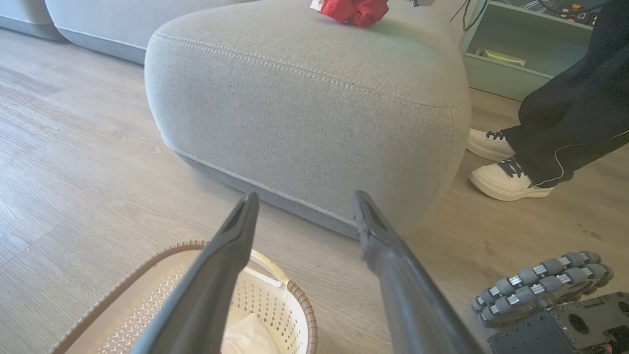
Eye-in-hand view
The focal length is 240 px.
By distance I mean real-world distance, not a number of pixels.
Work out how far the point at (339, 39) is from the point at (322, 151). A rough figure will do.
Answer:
7 in
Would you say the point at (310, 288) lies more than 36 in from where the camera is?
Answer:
no
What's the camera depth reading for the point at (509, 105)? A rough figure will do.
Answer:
50 in
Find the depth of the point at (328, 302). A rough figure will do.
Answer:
17 in
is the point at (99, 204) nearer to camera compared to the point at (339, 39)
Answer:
no
